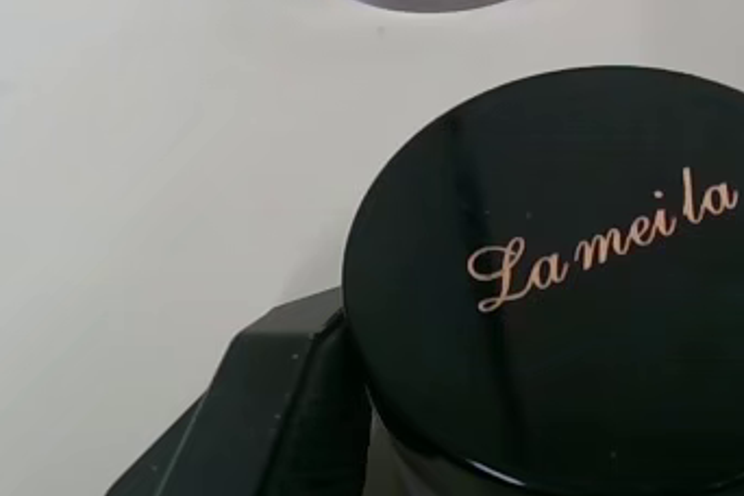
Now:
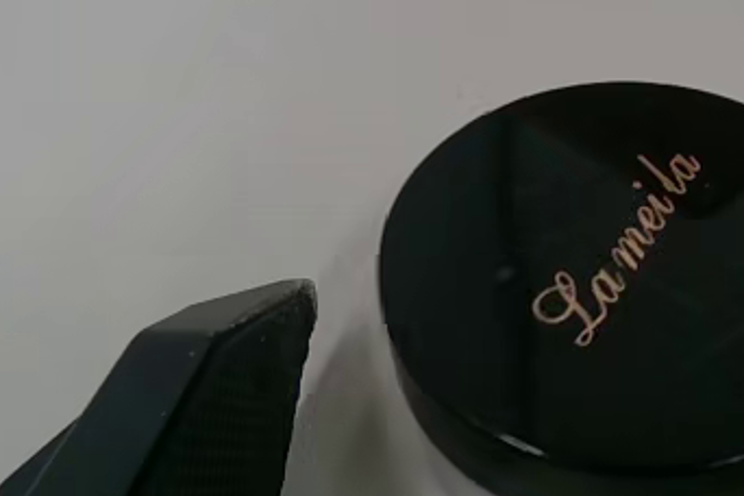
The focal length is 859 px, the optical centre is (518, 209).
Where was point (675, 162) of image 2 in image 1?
moved
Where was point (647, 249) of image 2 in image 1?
out of view
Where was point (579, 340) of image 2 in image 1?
out of view
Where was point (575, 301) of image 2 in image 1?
out of view
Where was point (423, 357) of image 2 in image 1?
out of view
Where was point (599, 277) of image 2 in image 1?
out of view
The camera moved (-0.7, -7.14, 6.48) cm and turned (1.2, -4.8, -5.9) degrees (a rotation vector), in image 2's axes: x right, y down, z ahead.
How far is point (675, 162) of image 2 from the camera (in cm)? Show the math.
In image 1: it moved, so can't triangulate
Estimated depth ≈ 9.3 cm
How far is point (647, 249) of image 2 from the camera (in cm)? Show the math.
In image 1: out of view, so can't triangulate
Estimated depth ≈ 8.6 cm
